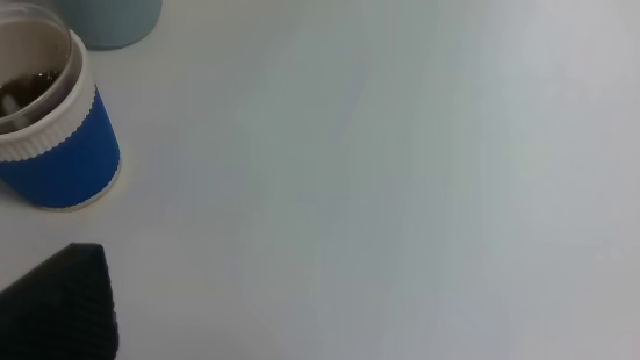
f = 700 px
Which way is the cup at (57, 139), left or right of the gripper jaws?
left
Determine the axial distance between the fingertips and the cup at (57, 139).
approximately 206 millimeters
